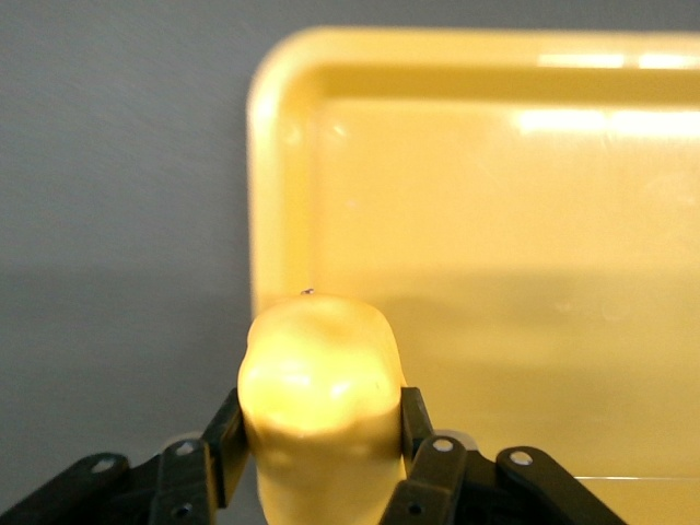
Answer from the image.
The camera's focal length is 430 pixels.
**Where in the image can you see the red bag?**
No red bag in this image

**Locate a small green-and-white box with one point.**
No small green-and-white box in this image

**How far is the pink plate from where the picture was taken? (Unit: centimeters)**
Not in frame

**How far is pixel <625, 487> from me, looking through this camera? (Unit: centimeters)**
Roughly 24.9 centimeters

**Give the pixel coordinates of a potato.**
<317, 383>

